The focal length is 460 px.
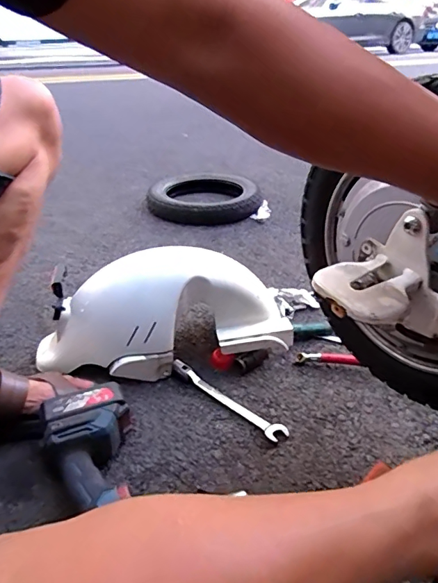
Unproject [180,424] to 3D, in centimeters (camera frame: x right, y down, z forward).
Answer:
(-5.7, 19.8, 68.1)

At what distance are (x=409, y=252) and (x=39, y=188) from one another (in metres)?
0.469

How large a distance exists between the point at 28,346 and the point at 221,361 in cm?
35.8

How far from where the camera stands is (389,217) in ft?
1.662

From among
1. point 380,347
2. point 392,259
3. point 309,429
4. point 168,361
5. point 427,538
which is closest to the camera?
point 427,538

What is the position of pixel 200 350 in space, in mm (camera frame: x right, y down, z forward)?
(-33, 107, 829)

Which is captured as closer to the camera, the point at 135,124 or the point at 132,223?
the point at 132,223

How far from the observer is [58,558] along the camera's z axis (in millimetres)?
220

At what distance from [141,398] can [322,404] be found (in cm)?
28.3

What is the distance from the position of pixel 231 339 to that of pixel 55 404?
296 mm

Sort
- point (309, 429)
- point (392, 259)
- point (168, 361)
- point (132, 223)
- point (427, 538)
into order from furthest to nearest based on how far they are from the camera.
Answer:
point (132, 223) > point (168, 361) > point (309, 429) > point (392, 259) > point (427, 538)

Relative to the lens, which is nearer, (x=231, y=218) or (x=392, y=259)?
(x=392, y=259)

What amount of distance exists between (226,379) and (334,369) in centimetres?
18.5

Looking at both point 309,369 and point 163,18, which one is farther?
point 309,369

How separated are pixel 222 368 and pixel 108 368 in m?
0.190

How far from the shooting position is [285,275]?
1.061 m

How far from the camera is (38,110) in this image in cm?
59.4

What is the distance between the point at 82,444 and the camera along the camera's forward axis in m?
0.578

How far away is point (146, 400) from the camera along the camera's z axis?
720 mm

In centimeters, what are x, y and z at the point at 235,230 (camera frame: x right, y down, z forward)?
(4.6, -17.1, 129.2)

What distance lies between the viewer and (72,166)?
63.26 inches

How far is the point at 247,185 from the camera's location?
4.773 feet

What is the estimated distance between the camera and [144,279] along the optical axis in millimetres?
751
